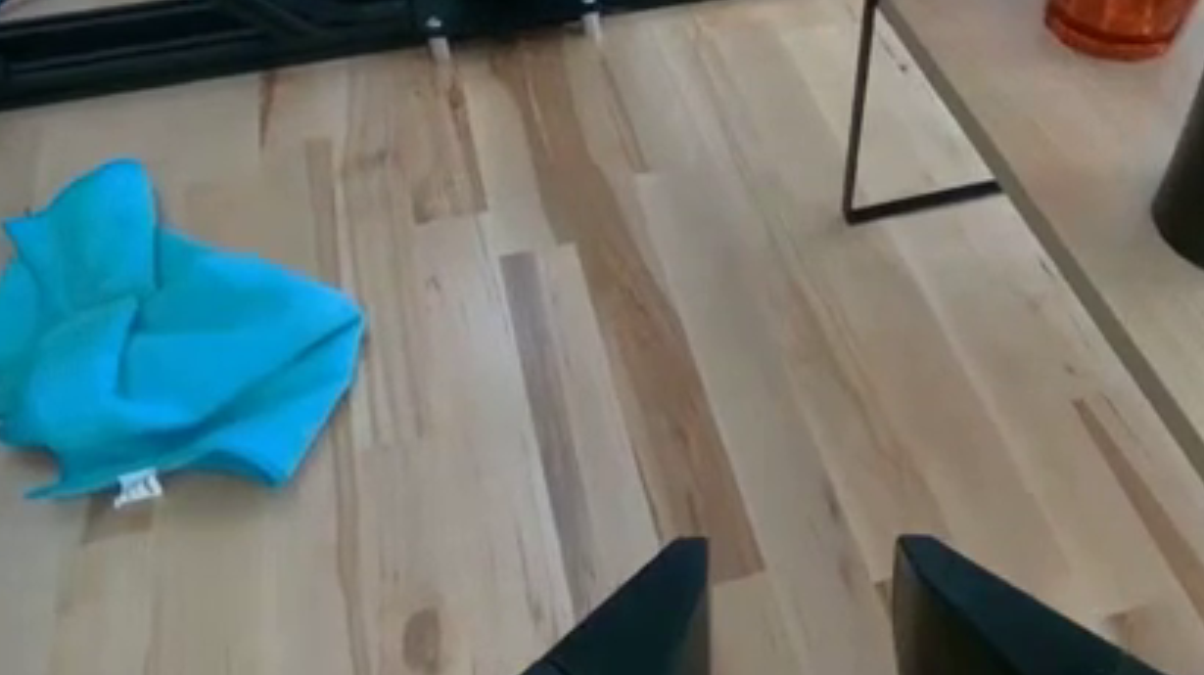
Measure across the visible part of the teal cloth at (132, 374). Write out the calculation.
Actual size: about 14.0 cm
Opposite edges: (50, 498), (215, 251)
Size in pixels = sqrt((215 - 50)^2 + (498 - 251)^2) = 297 px
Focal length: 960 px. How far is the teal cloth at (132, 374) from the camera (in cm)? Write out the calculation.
Depth = focal length * actual size / size in pixels = 960 * 14.0 / 297 = 45.3 cm
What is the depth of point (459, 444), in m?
0.474
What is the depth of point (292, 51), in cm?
65.7
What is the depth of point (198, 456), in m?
0.439
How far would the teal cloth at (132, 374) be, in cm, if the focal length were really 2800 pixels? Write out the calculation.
Depth = focal length * actual size / size in pixels = 2800 * 14.0 / 297 = 132.0 cm
